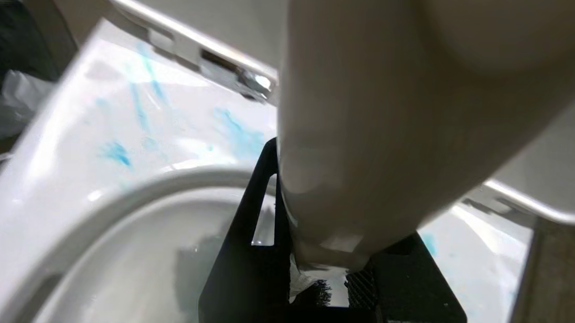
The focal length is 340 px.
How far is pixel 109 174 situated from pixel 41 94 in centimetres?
35.3

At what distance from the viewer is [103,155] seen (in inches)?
9.20

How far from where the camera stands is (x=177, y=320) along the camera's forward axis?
360 mm

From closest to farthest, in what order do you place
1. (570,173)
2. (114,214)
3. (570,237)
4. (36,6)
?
(570,173) < (114,214) < (36,6) < (570,237)

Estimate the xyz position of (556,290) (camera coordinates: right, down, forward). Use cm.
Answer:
(59.5, 28.6, 74.0)

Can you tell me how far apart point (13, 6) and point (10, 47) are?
8.3 centimetres

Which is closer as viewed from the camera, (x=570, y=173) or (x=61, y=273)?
(x=570, y=173)

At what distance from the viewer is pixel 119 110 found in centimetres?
24.4

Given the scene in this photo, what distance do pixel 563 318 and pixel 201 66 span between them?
908 mm

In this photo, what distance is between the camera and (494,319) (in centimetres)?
26.6

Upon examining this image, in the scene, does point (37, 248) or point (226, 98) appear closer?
point (37, 248)

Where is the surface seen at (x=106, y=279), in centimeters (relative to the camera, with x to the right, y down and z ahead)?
(-16.3, 10.6, 29.7)

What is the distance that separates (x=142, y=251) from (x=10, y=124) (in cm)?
24.9

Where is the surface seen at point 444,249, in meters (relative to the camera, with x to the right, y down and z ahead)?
(0.126, 0.071, 0.271)

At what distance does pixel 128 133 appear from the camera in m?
0.241

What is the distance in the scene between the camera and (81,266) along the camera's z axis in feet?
0.875

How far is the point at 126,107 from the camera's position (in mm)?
246

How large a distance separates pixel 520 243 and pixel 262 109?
0.246 metres

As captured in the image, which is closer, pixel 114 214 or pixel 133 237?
pixel 114 214

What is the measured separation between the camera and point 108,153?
0.235m

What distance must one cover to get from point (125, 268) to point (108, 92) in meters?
0.163

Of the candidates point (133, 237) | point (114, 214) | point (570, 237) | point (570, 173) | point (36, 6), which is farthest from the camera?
point (570, 237)

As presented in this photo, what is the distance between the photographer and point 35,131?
0.752ft
